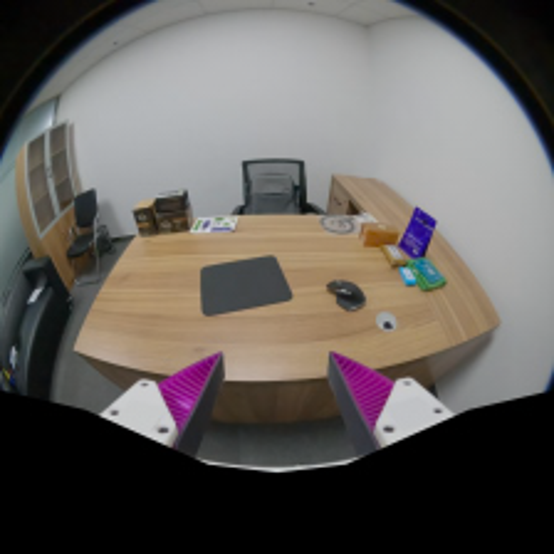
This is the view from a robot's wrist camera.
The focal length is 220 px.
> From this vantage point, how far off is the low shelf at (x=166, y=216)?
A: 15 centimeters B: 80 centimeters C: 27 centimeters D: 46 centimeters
B
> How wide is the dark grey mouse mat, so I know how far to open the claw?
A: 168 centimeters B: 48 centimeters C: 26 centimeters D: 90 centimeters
C
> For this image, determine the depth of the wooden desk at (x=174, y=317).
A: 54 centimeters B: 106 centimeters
A
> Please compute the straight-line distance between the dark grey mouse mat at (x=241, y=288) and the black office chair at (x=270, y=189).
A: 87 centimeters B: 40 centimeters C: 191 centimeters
A
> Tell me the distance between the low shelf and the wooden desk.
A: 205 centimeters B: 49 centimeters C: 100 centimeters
B
